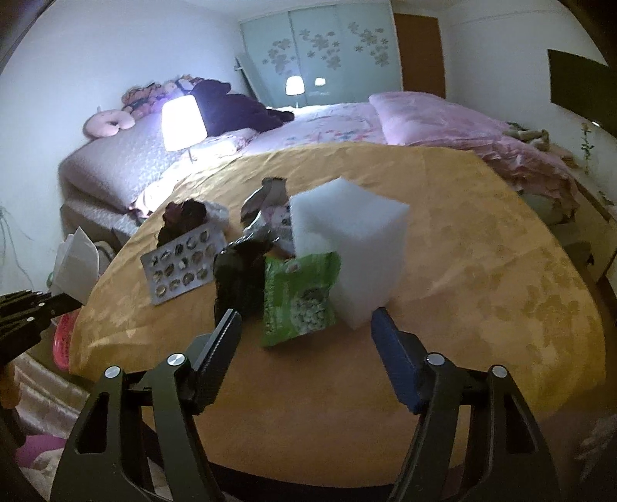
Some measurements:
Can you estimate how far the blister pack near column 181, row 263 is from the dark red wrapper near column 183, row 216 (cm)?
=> I'd say 5.3 cm.
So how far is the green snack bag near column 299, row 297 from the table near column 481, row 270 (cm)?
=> Around 16.1 cm, point to point.
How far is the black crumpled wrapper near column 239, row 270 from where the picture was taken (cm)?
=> About 15.8 cm.
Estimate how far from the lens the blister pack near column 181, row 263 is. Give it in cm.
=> That's 20.6 cm.
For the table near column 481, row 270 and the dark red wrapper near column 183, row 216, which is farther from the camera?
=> That's the dark red wrapper.
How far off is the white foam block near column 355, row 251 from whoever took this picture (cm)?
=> That's 11.4 cm.
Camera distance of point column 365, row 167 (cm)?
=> It's about 33.8 cm away.
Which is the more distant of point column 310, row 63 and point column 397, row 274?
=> Point column 310, row 63 is more distant.
